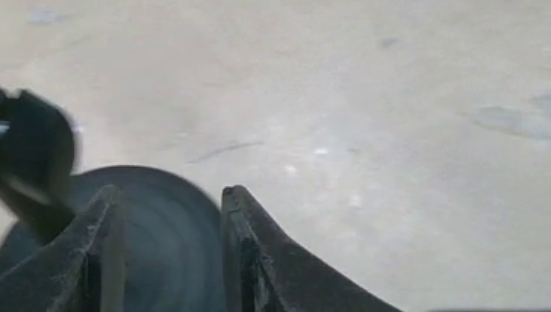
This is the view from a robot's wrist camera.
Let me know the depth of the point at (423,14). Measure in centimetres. 33.2 centimetres
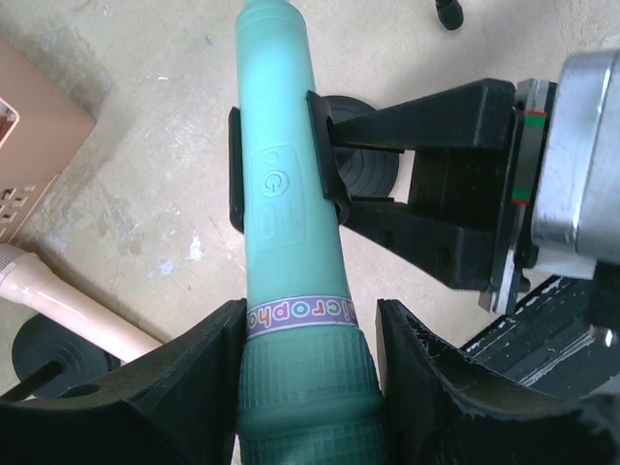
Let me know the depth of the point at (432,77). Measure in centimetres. 35.1 centimetres
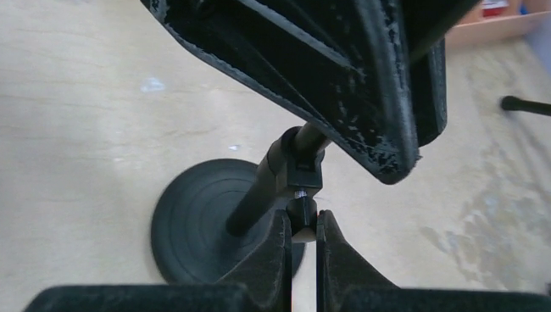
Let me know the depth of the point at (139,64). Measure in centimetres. 32.6 centimetres
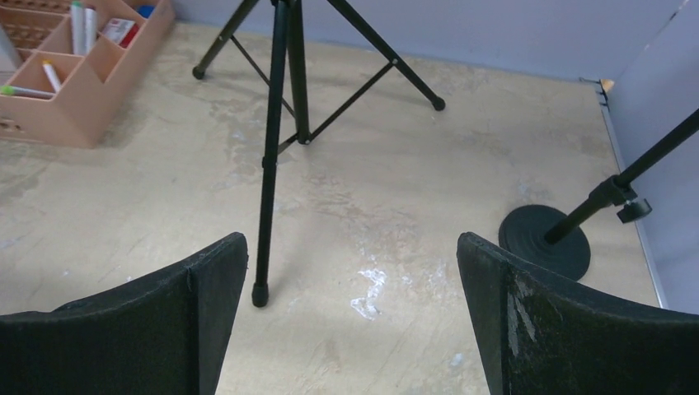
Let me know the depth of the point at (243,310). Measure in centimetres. 39.3 centimetres
